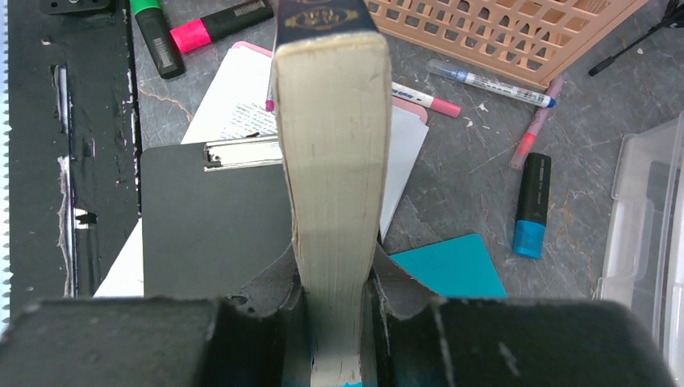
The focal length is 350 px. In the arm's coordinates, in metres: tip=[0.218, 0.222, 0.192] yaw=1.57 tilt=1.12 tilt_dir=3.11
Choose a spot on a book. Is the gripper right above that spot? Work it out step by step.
Book: at (334, 121)
Going straight down, the gripper lands at: (336, 233)
Offset right in the image ~ -0.007 m
Offset up in the image ~ 0.005 m
Image right, in the arm's axes = (cos(yaw), sin(yaw)) = (cos(1.57), sin(1.57)) = (0.001, 1.000)
Image up, in the arm's axes = (-sin(yaw), cos(yaw)) = (-1.000, 0.001)
Move = offset right * image right + offset up * image up = -0.007 * (0.001, 1.000) + 0.005 * (-1.000, 0.001) = (-0.005, -0.007) m
New position = tip + move = (0.218, 0.222) + (-0.005, -0.007) = (0.213, 0.215) m
Length of the move = sqrt((-0.005)**2 + (-0.007)**2) = 0.009 m
Lined up (within 0.02 m)? 0.009 < 0.02, so yes
